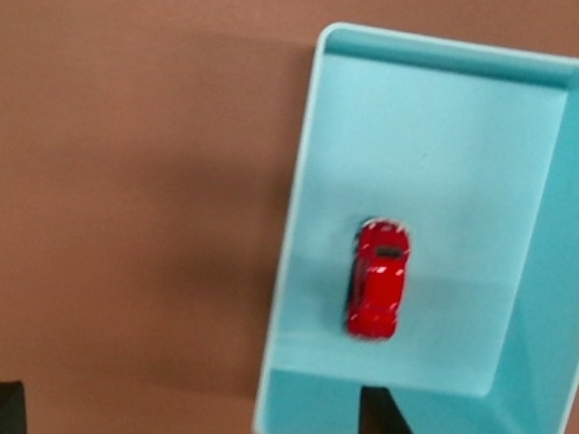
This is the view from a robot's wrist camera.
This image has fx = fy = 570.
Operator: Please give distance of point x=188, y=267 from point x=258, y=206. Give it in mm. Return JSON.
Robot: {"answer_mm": 86}
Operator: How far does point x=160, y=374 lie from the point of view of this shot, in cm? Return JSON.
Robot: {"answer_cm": 53.9}
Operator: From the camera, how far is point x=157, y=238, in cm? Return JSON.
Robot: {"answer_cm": 50.7}
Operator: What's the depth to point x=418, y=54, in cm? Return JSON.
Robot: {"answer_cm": 43.4}
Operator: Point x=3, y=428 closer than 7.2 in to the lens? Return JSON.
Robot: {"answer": true}
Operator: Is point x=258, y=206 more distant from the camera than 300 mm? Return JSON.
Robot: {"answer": true}
